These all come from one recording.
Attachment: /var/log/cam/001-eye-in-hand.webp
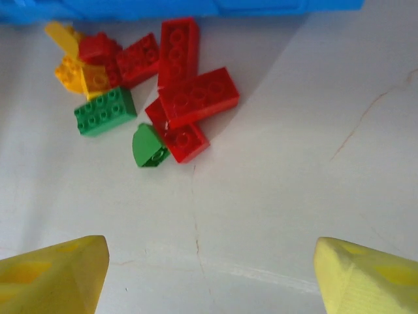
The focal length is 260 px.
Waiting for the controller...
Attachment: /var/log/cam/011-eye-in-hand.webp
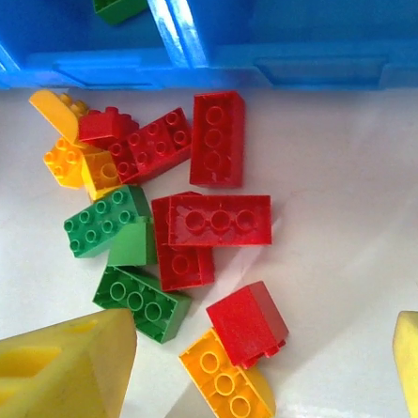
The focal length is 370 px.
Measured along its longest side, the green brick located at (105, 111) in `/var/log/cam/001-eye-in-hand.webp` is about 2.6 inches.
